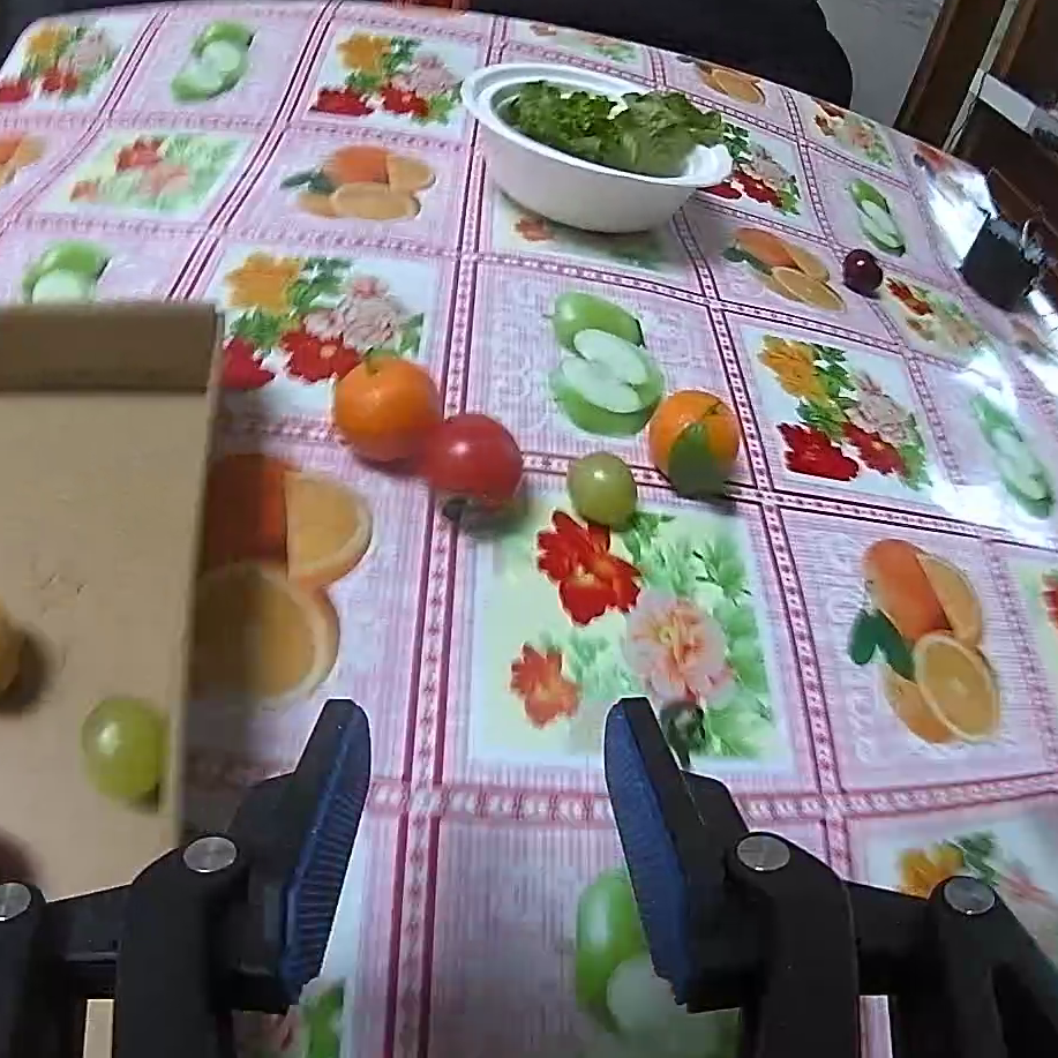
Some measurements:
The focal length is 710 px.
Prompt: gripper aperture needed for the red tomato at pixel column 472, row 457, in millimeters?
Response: roughly 30 millimeters

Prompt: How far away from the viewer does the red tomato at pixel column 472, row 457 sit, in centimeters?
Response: roughly 21.3 centimeters

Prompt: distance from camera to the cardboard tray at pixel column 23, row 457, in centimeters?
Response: roughly 20.6 centimeters

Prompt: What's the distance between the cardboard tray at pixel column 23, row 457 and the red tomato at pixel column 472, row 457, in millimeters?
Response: roughly 154 millimeters

